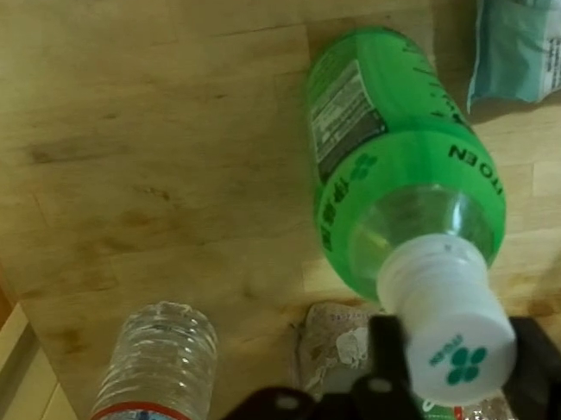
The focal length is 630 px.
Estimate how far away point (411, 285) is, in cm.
16.6
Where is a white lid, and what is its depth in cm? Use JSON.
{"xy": [435, 292], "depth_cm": 15.9}
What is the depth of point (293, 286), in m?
0.405
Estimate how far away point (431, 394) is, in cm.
15.9
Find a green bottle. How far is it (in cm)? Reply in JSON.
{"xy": [408, 186], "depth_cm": 18.8}
